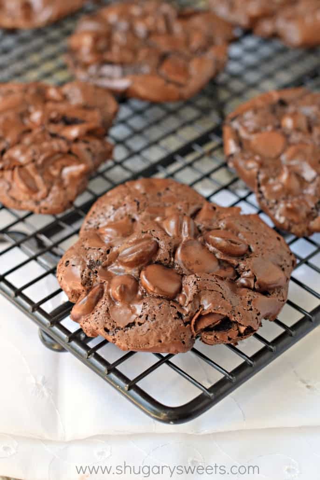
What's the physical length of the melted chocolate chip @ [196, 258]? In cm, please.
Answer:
1.4 cm
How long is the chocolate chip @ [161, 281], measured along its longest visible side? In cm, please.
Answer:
1.3 cm
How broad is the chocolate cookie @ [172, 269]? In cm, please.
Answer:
7.2 cm
